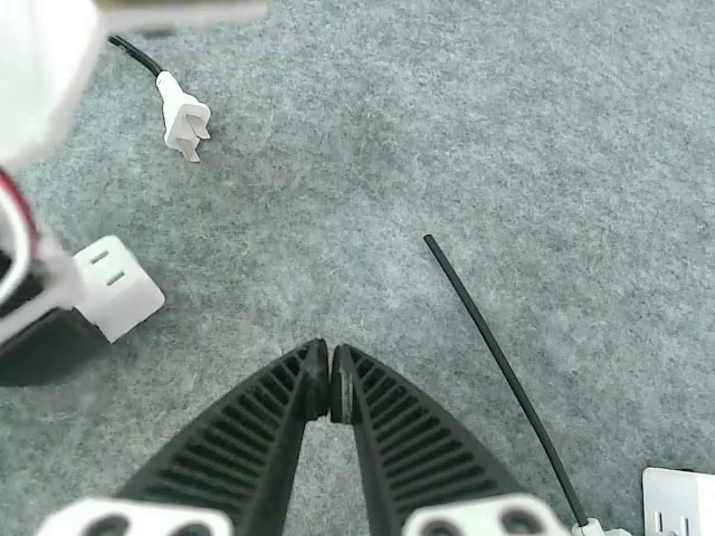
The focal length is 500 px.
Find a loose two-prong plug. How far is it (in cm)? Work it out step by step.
Pixel: (184, 122)
Opposite edges: (163, 119), (210, 112)
Size in the image = √((210 − 163)² + (119 − 112)²) = 48 px
True size ≈ 2.2 cm
Distance = focal length × true size / size in the image = 500 × 2.2 / 48 = 22.9 cm
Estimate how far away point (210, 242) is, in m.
0.219
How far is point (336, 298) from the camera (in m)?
0.220
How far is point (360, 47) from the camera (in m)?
0.276
